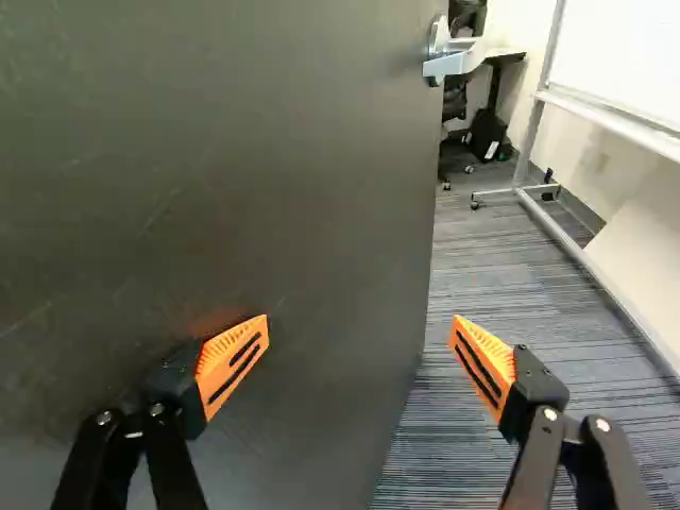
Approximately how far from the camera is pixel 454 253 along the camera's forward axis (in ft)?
4.828

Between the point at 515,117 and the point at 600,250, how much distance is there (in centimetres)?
151.8

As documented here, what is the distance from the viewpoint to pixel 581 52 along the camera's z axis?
1.030m

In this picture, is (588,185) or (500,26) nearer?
(588,185)

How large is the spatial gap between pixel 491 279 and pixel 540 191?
2.885 ft

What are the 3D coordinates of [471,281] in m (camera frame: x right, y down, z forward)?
(0.631, 0.077, 1.307)

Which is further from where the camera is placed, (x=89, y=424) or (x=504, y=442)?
(x=504, y=442)

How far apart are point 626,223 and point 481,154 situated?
148.7 cm

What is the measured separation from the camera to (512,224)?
62.12 inches

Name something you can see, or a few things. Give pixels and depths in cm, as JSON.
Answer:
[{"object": "carpet", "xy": [468, 255], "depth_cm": 144.1}]

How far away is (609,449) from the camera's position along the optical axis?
8.7cm

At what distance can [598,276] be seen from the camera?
1.100 metres

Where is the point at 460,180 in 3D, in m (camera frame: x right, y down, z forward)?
(0.928, -0.719, 2.105)

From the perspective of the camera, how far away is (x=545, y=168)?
1781 millimetres

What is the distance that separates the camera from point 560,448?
3.50 inches

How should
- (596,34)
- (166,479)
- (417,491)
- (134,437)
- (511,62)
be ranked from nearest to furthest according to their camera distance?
(166,479) → (134,437) → (417,491) → (596,34) → (511,62)

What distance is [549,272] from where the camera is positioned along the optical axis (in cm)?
126.2

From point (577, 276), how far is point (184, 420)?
1.624 m
